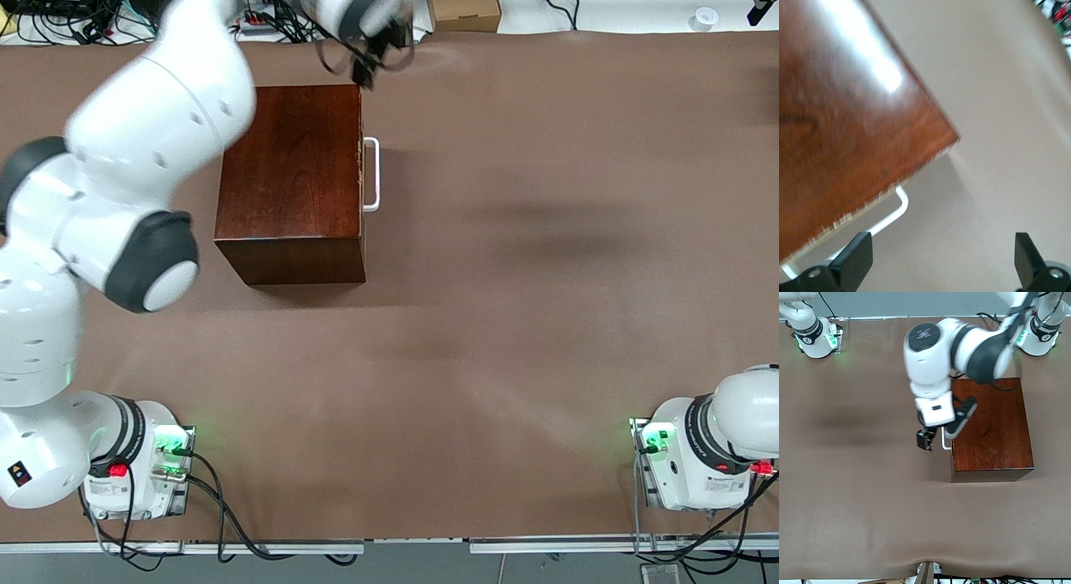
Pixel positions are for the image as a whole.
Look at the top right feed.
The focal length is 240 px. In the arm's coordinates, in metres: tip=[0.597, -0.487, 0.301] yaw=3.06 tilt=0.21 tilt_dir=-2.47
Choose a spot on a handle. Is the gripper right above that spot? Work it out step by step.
Handle: at (891, 217)
Where the gripper would land: (929, 194)
Gap right in the picture ≈ -0.071 m
Gap up in the picture ≈ -0.041 m
Picture right, in the arm's axes = (cos(yaw), sin(yaw)) = (cos(3.06), sin(3.06)) = (-0.997, 0.082)
Picture up, in the arm's axes = (-sin(yaw), cos(yaw)) = (-0.082, -0.997)
Move = gap right × picture right + gap up × picture up = -0.071 × (-0.997, 0.082) + (-0.041) × (-0.082, -0.997) = (0.074, 0.035) m
Goal = tip + move = (0.597, -0.487) + (0.074, 0.035) = (0.671, -0.452) m
Length of the move = √(0.074² + 0.035²) = 0.082 m
Lined up (within 0.02 m)? 0.082 ≥ 0.02, so no
